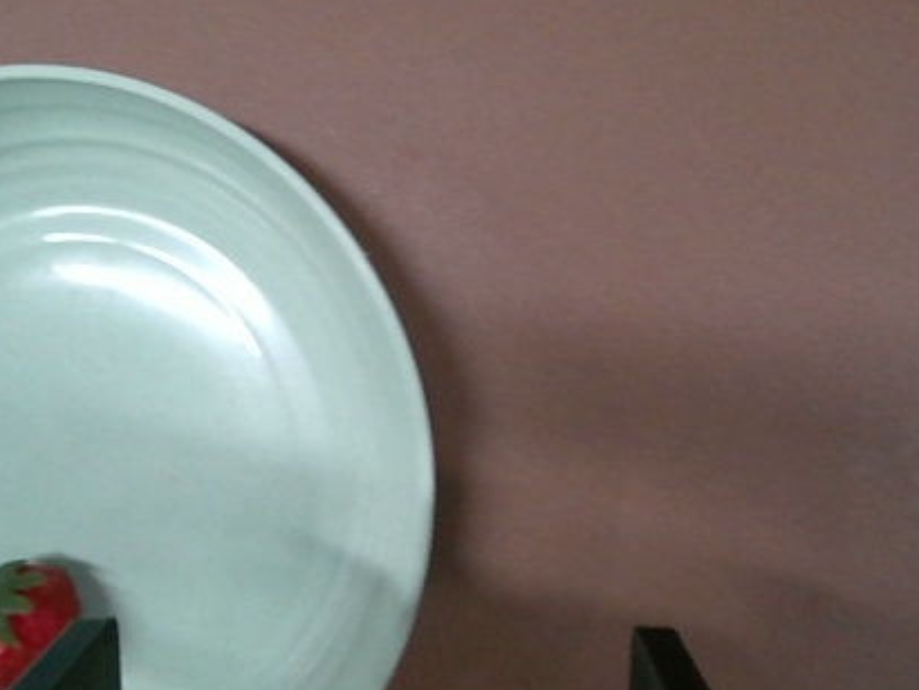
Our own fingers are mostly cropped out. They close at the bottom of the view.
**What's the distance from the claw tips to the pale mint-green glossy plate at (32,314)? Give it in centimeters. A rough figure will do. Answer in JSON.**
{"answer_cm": 14}

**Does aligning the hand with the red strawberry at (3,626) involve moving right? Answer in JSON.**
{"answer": false}

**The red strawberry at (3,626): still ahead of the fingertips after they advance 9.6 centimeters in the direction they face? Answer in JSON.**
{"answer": false}

